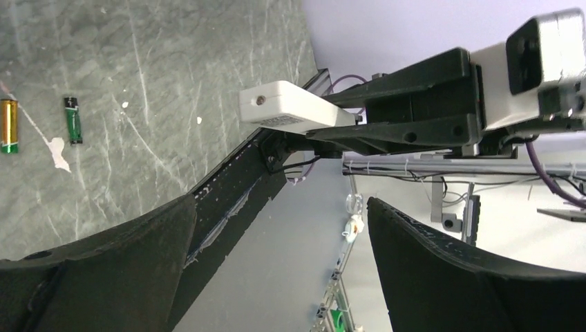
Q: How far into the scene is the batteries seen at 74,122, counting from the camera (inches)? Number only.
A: 10.8
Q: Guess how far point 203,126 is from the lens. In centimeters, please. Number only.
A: 42.3
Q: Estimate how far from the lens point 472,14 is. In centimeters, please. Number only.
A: 61.0
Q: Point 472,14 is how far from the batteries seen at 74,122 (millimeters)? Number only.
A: 720
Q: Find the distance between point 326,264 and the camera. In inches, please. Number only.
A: 32.2
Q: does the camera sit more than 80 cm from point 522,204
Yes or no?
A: yes
